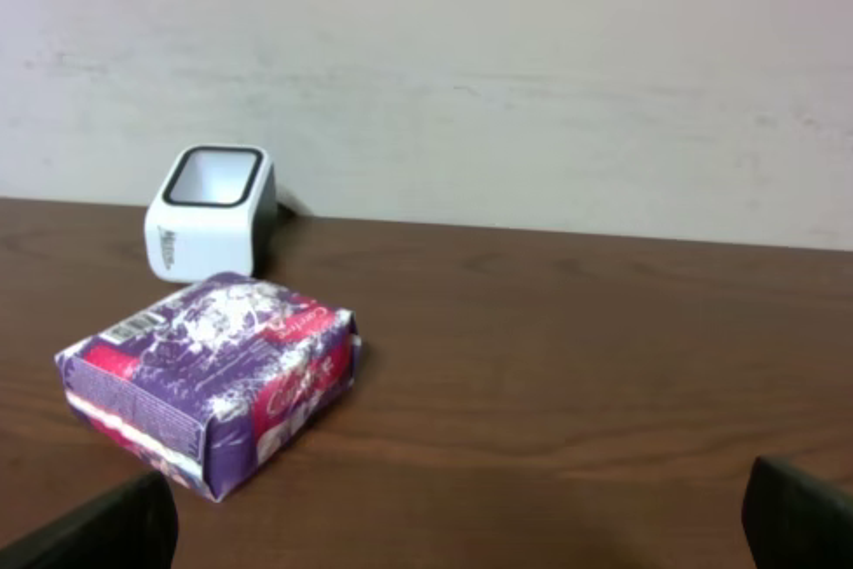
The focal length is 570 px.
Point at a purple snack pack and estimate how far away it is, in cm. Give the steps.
Pixel: (206, 376)
Endpoints: (120, 444), (291, 292)
Size in the image = √((291 - 120)² + (444 - 292)²) = 229 px
Actual size ≈ 12.5 cm
Distance from the camera = focal length · actual size / size in the image = 570 · 12.5 / 229 = 31.1 cm
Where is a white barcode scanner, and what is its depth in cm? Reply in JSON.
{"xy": [211, 212], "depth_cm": 45.4}
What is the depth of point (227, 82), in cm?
54.9
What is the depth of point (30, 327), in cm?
41.4
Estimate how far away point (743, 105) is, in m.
0.533
